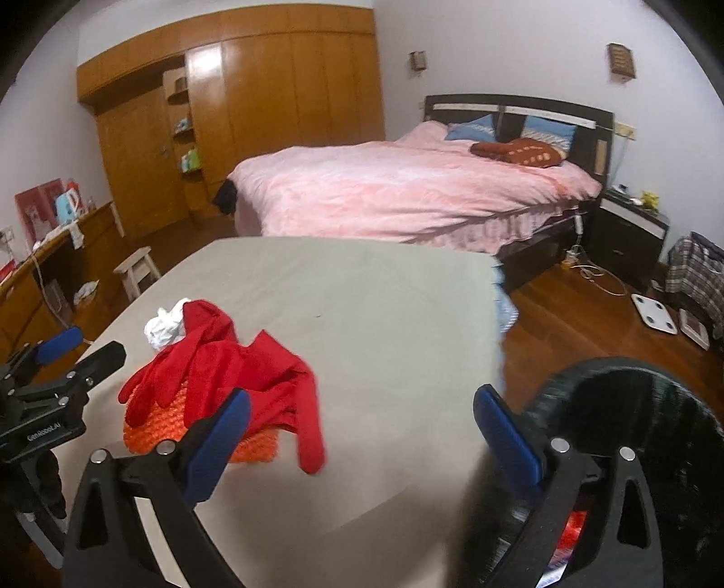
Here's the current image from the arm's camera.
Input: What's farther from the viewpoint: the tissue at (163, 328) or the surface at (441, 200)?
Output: The surface at (441, 200), I'd say.
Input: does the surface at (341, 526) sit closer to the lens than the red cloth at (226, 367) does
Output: yes
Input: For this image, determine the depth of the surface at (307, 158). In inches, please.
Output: It's 54.0 inches away.
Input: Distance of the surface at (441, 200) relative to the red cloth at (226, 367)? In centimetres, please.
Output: I'd say 71.9 centimetres.
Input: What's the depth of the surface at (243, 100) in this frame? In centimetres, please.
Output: Around 213.1 centimetres.
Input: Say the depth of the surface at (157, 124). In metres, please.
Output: About 2.052 metres.
